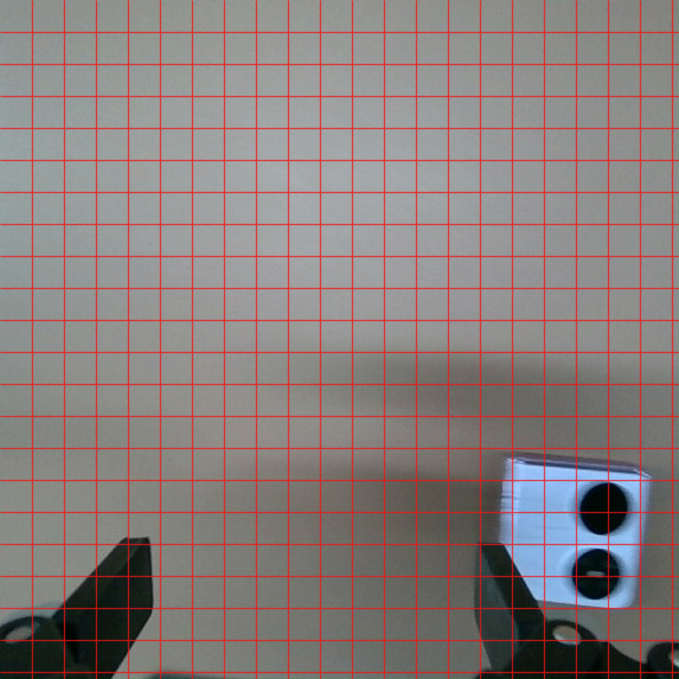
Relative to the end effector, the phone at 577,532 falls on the right.
